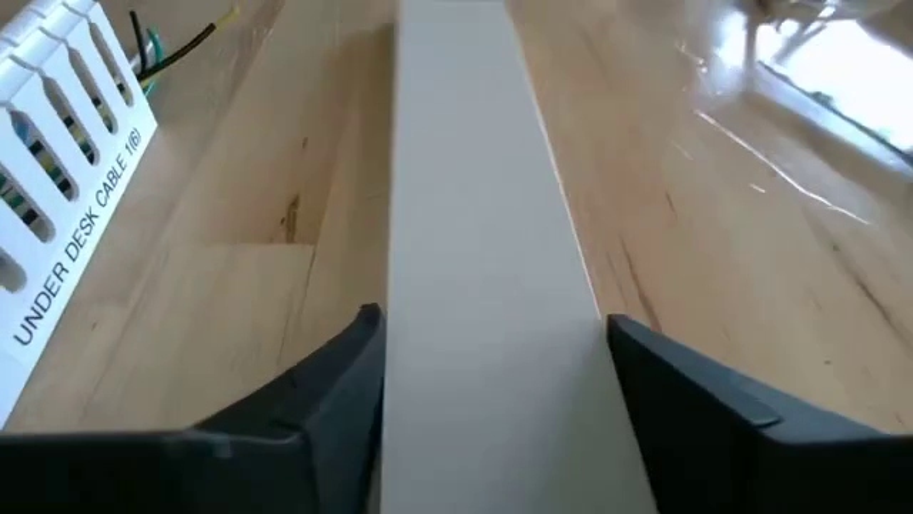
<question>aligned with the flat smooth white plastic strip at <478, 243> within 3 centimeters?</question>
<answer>Yes</answer>
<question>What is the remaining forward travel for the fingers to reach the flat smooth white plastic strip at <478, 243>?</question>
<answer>Around 1.5 centimeters</answer>
